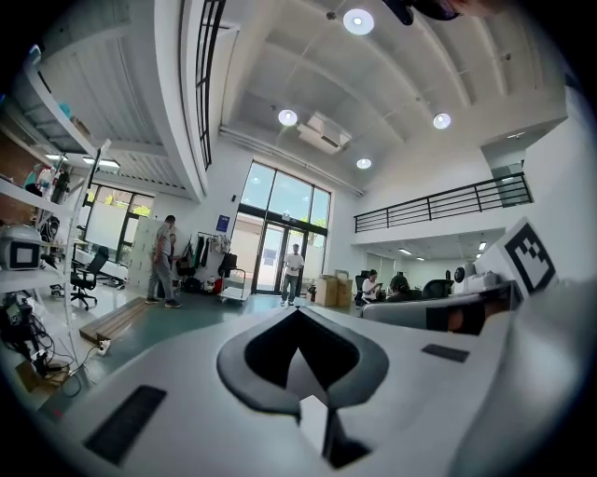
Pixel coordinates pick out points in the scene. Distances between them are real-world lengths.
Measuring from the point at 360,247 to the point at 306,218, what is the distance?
2.978 metres

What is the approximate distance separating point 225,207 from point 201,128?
2.170m

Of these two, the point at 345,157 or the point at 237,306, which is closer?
the point at 237,306

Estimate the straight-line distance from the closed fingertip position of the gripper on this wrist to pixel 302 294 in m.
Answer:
5.273

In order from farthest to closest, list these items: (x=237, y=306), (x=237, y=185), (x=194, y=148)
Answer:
(x=237, y=185) → (x=237, y=306) → (x=194, y=148)

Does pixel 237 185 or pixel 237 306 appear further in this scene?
pixel 237 185

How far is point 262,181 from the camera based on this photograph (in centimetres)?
472.2

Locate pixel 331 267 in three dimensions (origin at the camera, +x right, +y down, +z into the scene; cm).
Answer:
(134.7, 121.3, 535.5)

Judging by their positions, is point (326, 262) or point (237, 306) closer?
point (237, 306)

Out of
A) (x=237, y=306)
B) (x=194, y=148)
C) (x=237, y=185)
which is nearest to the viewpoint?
(x=194, y=148)

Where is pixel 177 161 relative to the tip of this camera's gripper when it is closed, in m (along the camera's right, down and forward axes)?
(-1.896, -1.251, 1.538)

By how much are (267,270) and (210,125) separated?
180.83 inches

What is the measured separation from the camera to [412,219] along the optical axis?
12.761 ft

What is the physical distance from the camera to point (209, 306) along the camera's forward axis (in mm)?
2514

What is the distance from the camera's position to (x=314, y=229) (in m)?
5.464

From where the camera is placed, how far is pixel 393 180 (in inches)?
182.46

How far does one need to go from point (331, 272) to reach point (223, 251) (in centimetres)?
394.0

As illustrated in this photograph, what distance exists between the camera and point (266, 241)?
4.646 meters

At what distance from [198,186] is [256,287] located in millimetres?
3379

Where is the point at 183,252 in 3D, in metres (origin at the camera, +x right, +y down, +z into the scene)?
(-2.929, 0.407, 3.009)

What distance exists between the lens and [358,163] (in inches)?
180.85

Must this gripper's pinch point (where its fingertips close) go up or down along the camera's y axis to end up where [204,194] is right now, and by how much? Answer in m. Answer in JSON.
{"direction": "up", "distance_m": 1.253}

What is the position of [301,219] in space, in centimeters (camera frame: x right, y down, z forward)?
(16.7, -68.2, 530.9)

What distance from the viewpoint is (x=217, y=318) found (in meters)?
2.129

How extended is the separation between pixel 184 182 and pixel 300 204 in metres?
3.926

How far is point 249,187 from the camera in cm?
445.3

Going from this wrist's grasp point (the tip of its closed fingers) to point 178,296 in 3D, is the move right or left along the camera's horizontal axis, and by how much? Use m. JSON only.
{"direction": "left", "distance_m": 2.677}
